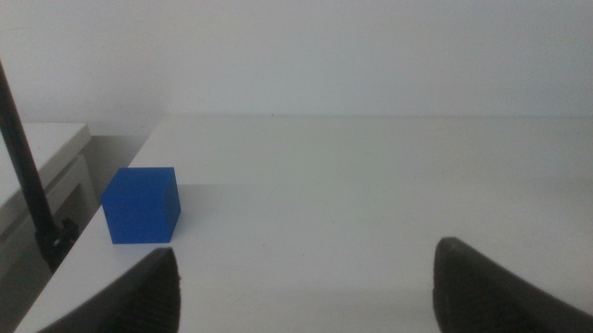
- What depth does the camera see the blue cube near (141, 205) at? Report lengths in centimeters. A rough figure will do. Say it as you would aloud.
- Thirty-six centimetres.
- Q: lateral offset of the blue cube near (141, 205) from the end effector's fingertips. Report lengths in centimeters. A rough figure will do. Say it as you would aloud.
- Fourteen centimetres to the left.
